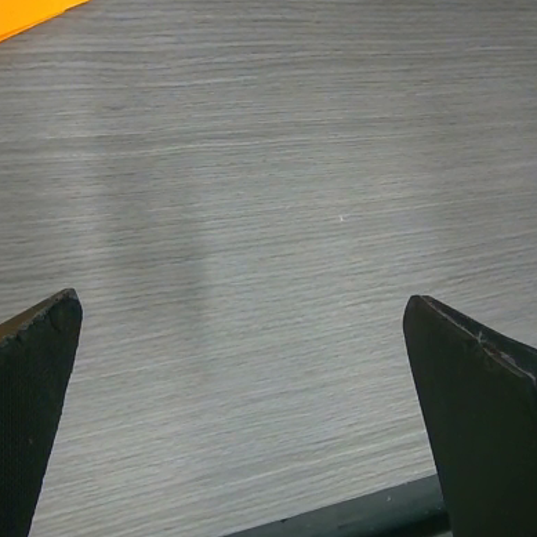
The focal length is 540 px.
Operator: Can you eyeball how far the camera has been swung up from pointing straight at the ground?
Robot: 20°.
